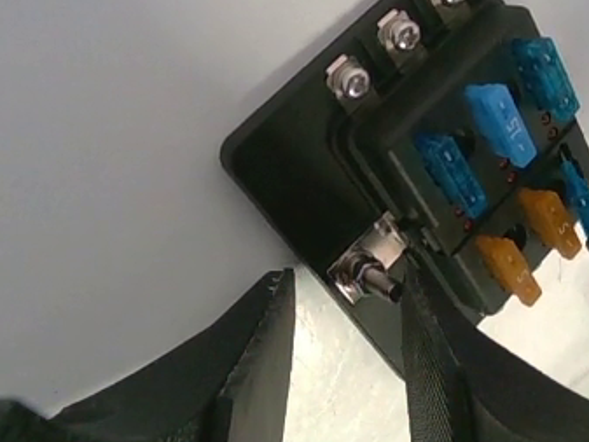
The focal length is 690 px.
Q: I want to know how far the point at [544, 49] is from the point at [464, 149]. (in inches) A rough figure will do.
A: 1 inch
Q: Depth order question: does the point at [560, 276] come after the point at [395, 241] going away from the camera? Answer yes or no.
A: Yes
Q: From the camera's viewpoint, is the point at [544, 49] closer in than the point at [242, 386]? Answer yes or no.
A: No
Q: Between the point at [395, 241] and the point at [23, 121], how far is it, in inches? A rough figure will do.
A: 3 inches
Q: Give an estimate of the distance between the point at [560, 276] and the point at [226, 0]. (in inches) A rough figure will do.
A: 5 inches
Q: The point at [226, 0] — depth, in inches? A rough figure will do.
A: 5 inches
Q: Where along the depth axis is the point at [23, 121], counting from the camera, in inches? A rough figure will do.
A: 5 inches
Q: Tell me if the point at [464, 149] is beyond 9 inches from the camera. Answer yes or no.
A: No
